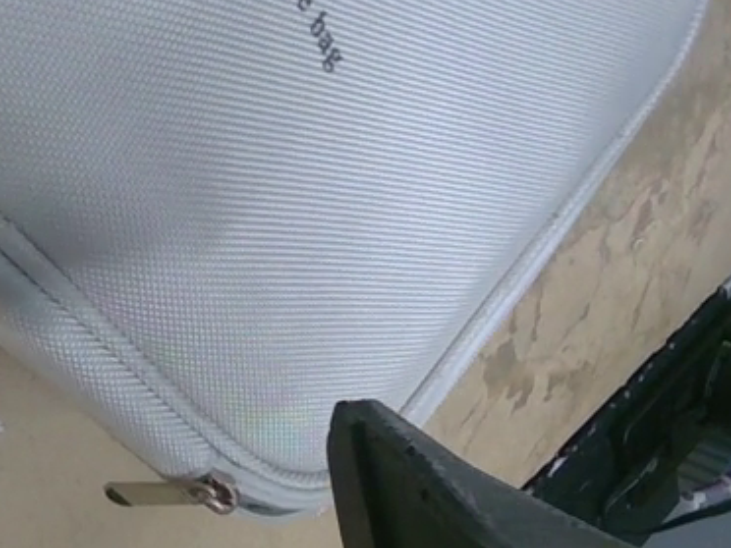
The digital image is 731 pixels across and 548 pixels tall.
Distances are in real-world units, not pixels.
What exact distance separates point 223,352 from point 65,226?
52 millimetres

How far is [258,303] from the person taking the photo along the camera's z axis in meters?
0.195

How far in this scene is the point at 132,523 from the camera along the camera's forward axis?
30.4 cm

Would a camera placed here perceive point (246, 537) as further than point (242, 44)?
Yes

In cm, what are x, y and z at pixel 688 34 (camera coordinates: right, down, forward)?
(9.9, -7.6, 29.1)

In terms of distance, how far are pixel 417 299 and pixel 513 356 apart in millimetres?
228

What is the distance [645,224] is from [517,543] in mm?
438

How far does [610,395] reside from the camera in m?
0.533

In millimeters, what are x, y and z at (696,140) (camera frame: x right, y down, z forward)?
(181, -75, 521)

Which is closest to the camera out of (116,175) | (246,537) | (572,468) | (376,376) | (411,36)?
(116,175)

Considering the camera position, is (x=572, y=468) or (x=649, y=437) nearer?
(x=572, y=468)

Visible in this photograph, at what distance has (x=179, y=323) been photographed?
0.600ft

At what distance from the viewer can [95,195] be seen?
16.0cm

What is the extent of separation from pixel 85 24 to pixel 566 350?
1.244 feet

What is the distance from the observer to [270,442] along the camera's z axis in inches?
8.35

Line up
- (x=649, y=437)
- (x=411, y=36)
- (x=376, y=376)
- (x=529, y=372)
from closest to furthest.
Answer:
(x=411, y=36), (x=376, y=376), (x=529, y=372), (x=649, y=437)

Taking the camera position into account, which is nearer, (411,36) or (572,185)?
(411,36)

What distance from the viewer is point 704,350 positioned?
0.572 metres

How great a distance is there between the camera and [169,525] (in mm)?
317

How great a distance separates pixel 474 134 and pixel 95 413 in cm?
12.3

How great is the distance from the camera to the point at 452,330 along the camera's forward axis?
250 millimetres

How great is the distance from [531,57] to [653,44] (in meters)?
0.057

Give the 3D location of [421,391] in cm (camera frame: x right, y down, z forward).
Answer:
(1.5, 3.4, 24.9)
